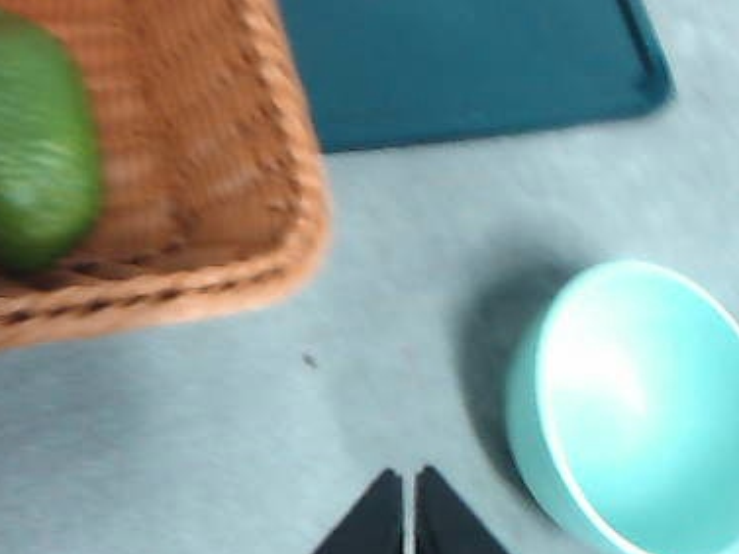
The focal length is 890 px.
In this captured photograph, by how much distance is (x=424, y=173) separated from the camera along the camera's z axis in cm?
39.8

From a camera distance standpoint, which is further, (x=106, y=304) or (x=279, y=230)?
(x=279, y=230)

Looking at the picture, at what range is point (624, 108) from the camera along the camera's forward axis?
471 millimetres

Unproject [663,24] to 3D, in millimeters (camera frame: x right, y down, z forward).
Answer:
(171, -147, 513)

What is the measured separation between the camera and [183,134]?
329 mm

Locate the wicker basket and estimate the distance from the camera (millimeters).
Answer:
[230,104], 315 millimeters

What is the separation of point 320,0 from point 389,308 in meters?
0.15

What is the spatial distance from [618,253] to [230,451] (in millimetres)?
222

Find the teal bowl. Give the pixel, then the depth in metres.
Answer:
(645, 412), 0.406 metres

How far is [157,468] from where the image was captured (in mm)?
303

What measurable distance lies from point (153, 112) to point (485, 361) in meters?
0.17

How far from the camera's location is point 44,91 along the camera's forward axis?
26.7 centimetres

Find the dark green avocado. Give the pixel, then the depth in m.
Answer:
(6, 138), 0.257 m

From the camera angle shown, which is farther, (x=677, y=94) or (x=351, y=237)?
(x=677, y=94)

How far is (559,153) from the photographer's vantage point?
44.1 cm

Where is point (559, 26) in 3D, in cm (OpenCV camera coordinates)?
(10.1, -13.4, 47.2)

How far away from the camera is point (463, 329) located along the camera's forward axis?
37.8cm

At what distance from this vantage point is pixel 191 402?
0.32 metres

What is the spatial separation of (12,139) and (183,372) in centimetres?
10.1

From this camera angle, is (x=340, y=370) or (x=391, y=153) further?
(x=391, y=153)
